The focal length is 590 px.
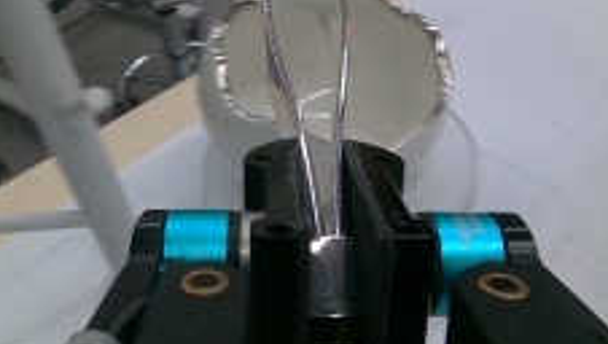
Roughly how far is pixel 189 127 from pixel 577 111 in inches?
10.41

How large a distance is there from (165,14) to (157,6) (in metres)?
0.201

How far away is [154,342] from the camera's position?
6.0 centimetres

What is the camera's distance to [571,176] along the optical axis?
0.357 metres

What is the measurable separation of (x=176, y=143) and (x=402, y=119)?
159 mm

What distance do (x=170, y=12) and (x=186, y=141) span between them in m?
0.970

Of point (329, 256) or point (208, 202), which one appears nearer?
point (329, 256)

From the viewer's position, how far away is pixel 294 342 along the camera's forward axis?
8.2 centimetres

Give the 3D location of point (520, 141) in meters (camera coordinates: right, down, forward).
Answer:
(0.137, -0.020, 0.383)

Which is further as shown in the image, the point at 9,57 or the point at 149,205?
the point at 149,205

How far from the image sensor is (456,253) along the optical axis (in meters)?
0.085

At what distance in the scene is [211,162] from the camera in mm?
369

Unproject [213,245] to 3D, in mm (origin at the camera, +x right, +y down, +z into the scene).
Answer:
(-13, 11, 86)

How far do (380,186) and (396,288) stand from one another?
21mm

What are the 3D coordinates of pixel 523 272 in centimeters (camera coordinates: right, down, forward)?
(2.8, 1.3, 7.7)

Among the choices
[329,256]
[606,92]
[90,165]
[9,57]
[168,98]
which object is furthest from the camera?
[168,98]

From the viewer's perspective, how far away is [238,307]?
0.067 meters

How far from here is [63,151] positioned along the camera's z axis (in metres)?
0.216

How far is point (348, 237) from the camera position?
98 millimetres

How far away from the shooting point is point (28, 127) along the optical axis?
1552 mm

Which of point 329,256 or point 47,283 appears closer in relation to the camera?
point 329,256

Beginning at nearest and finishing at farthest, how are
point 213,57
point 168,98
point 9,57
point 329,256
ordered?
point 329,256 → point 9,57 → point 213,57 → point 168,98
